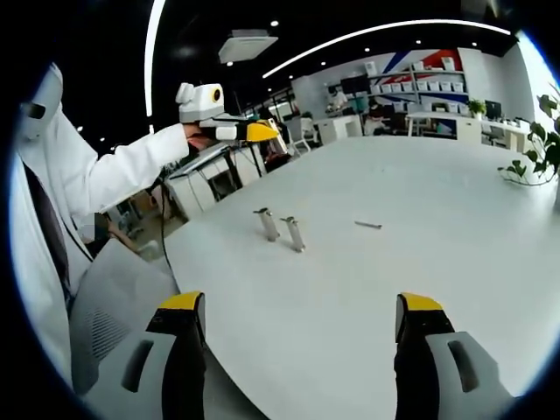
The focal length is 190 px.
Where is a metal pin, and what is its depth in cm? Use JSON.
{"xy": [265, 214], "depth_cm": 32.9}
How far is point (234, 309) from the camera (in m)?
0.233
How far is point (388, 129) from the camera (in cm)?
362.2
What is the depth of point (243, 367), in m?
0.151
